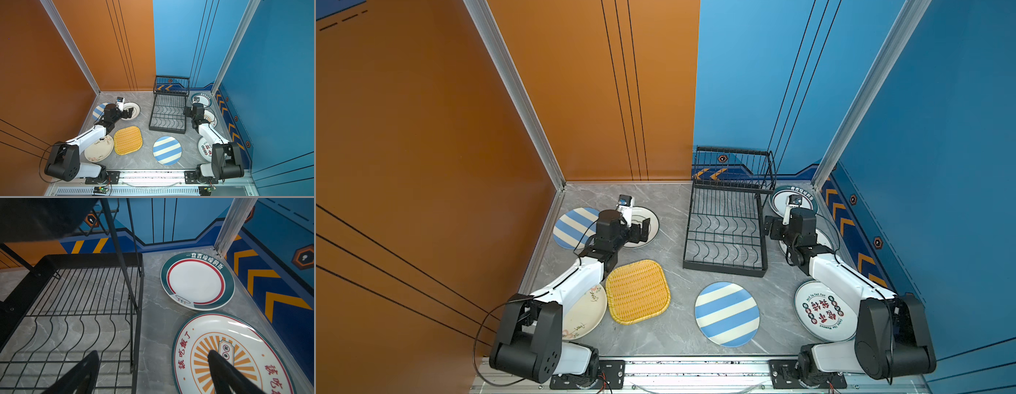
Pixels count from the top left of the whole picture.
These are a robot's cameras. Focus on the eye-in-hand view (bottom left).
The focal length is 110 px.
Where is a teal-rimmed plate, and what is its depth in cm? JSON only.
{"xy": [198, 281], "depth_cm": 33.1}
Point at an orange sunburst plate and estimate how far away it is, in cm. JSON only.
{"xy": [238, 333], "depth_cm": 24.0}
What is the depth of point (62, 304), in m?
0.30
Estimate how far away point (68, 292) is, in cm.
32.2
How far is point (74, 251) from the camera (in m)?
0.41
